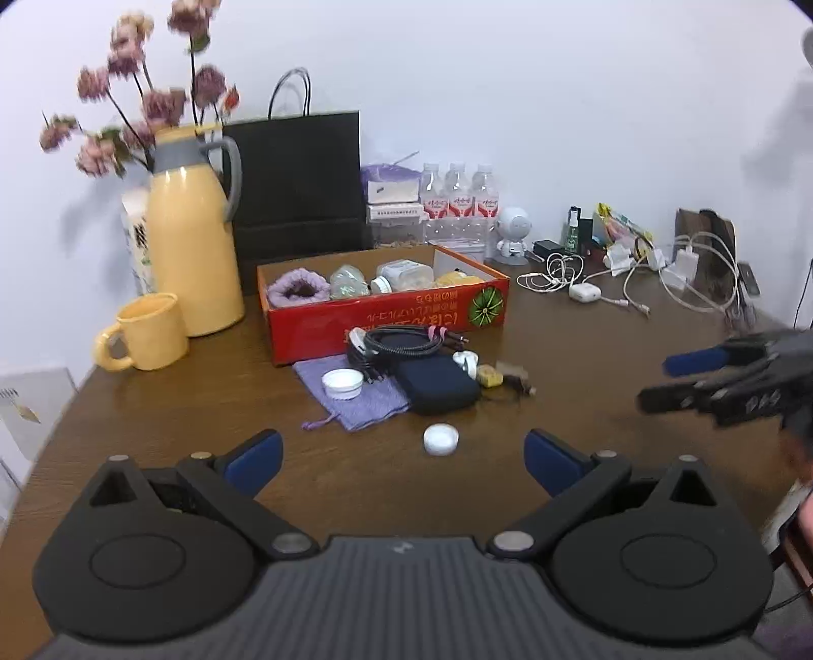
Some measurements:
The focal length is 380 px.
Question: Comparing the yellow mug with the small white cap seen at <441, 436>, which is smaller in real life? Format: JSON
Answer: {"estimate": "small white cap"}

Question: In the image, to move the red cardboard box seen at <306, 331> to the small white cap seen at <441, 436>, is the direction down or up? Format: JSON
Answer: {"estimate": "down"}

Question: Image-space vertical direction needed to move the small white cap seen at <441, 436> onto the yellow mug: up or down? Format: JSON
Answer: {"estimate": "up"}

